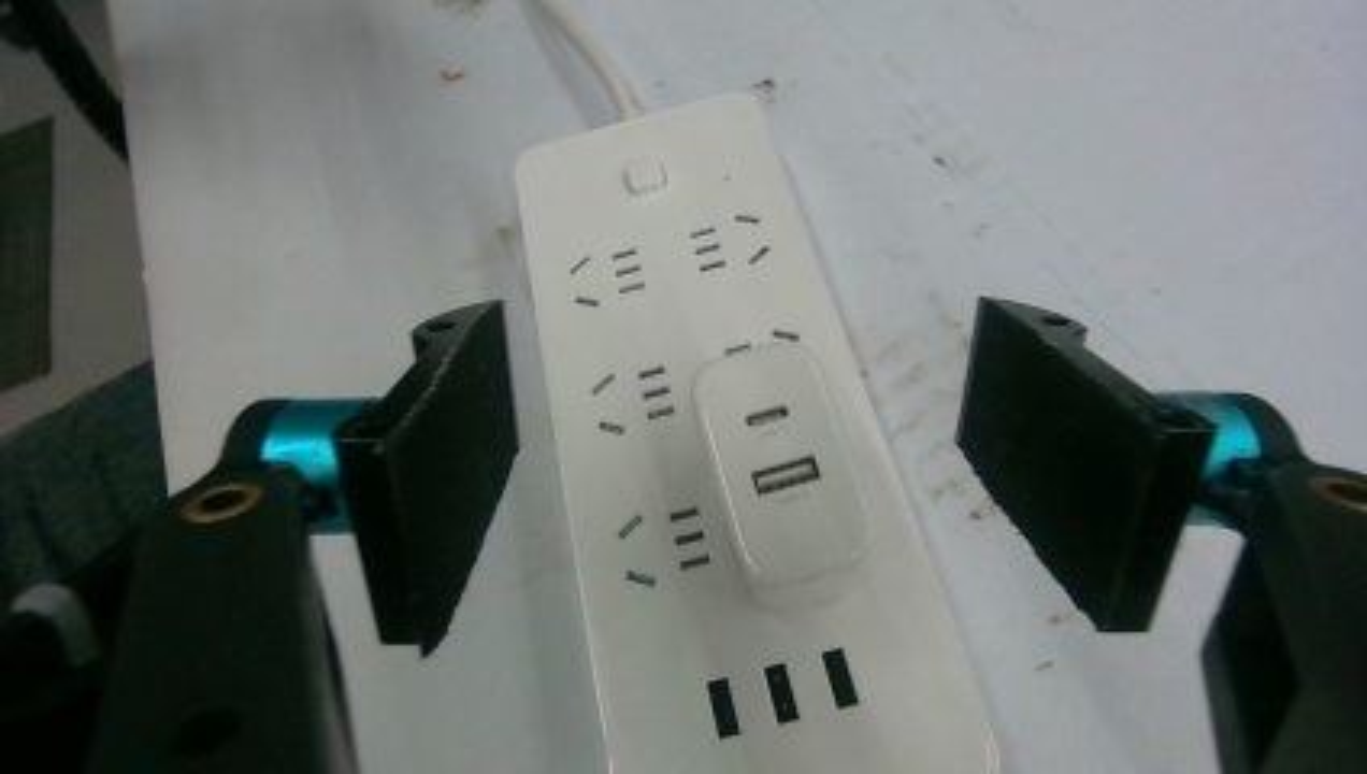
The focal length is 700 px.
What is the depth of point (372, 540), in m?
0.08
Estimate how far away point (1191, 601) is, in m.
0.18
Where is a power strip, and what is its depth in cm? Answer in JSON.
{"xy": [781, 665], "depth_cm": 16.3}
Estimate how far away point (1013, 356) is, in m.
0.10
